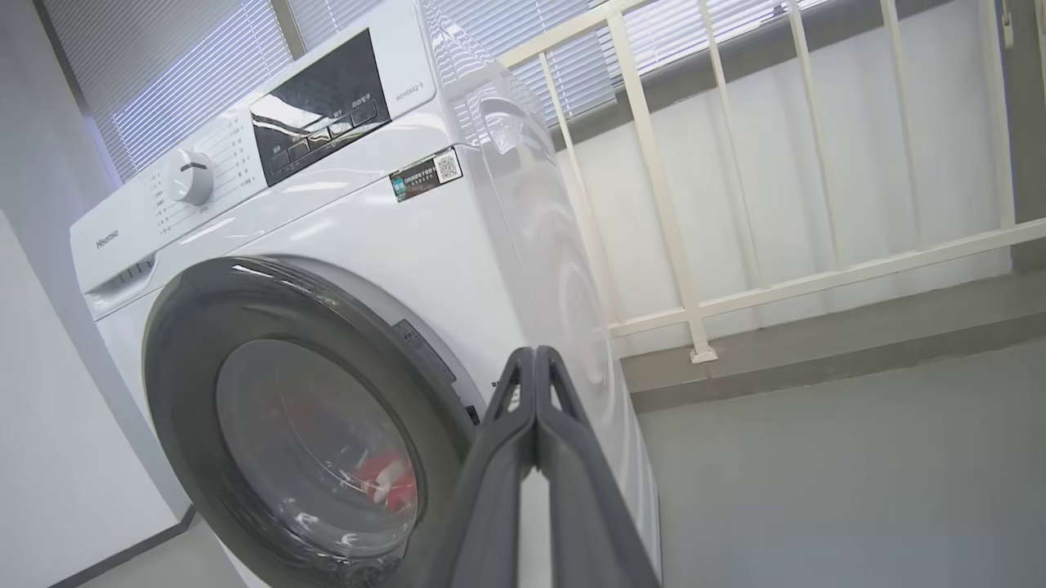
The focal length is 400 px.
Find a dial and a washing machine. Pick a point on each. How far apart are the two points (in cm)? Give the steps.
Dial: at (189, 177), depth ≈ 36.5 cm
Washing machine: at (391, 269), depth ≈ 36.3 cm
Gap across the image ≈ 21.0 cm
Depth gap = 36.5 - 36.3 = 0.2 cm
Distance = sqrt(gap across the image^2 + depth gap^2) = sqrt(21.0^2 + 0.2^2) = 21.0 cm
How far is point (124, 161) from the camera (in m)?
1.663
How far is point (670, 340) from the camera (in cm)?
136.1
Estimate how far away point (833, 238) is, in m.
1.066
